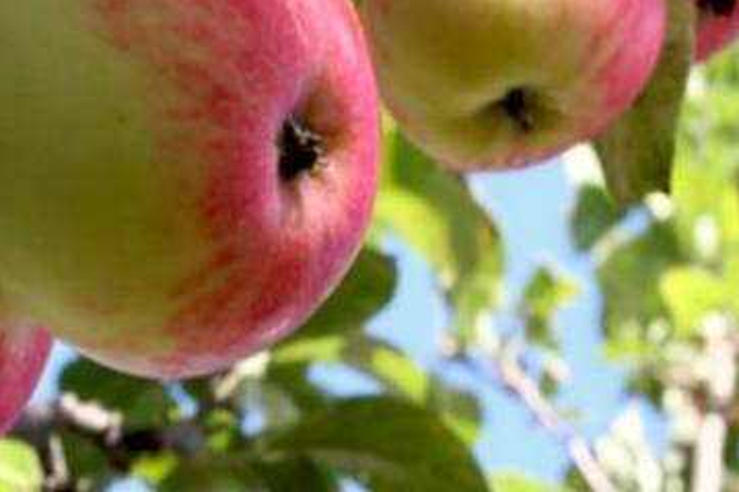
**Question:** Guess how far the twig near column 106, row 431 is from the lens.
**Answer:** about 77.7 cm

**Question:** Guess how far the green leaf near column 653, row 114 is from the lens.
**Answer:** about 62.8 cm

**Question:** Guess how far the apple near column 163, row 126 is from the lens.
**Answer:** about 46.4 cm

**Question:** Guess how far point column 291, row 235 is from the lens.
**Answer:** about 47.6 cm

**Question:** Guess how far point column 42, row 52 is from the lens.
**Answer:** about 47.2 cm

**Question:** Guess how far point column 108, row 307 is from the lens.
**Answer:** about 46.9 cm

